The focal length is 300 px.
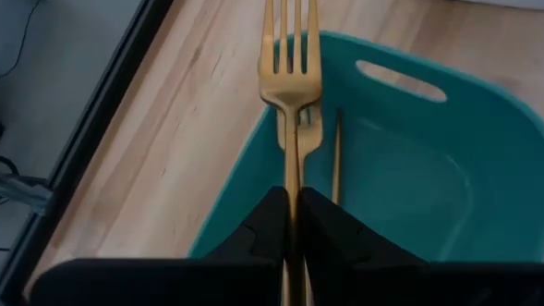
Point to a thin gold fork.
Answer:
(291, 89)

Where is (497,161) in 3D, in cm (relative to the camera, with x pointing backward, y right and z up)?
(-14.5, 11.0, -0.4)

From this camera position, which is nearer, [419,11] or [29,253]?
[419,11]

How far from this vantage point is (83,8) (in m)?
1.751

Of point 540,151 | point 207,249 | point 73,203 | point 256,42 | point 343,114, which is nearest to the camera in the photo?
point 540,151

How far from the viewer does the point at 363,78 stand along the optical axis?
167 mm

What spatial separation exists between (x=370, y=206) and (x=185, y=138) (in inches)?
6.47

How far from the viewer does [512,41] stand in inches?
7.58

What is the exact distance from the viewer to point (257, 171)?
19.3cm

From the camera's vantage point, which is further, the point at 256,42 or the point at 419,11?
the point at 256,42

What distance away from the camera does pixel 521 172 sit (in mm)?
129

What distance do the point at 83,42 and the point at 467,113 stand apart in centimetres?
202.1

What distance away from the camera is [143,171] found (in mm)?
271

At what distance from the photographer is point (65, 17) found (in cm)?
179.6

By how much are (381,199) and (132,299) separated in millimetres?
182

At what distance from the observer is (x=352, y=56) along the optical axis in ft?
0.514

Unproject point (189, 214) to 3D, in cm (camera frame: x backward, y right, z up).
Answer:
(-24.5, -6.7, -5.0)

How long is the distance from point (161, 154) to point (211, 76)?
0.276ft
